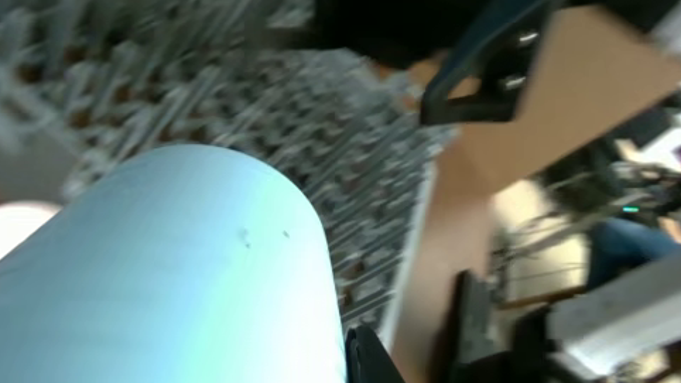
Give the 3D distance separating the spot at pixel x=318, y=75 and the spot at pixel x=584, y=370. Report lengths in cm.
~50.5 cm

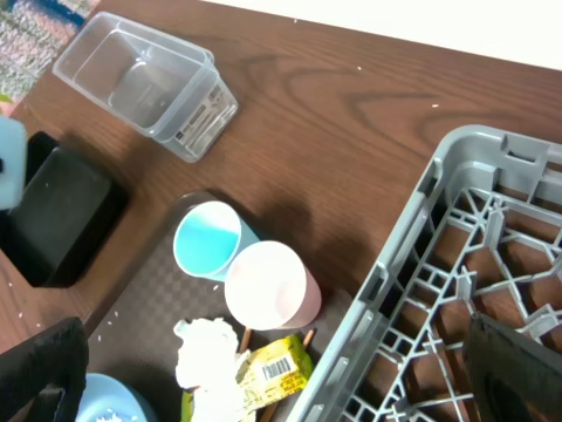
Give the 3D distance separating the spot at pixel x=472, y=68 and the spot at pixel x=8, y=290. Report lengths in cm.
~72.7 cm

